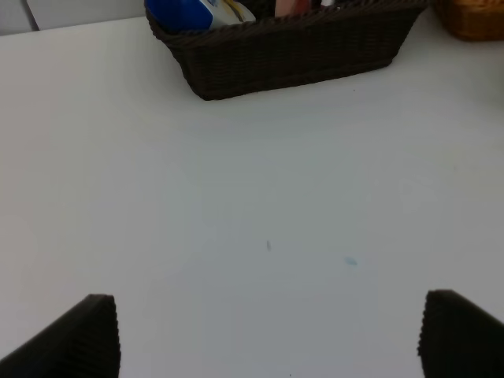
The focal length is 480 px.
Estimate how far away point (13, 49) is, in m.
0.584
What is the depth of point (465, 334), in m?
0.100
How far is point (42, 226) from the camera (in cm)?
44.0
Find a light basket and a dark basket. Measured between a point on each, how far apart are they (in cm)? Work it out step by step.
Light basket: pixel (472, 19), depth ≈ 53.6 cm
Dark basket: pixel (291, 55), depth ≈ 49.7 cm
Gap across the image ≈ 21.0 cm
Depth gap = 53.6 - 49.7 = 3.9 cm
Distance = sqrt(gap across the image^2 + depth gap^2) = sqrt(21.0^2 + 3.9^2) = 21.4 cm
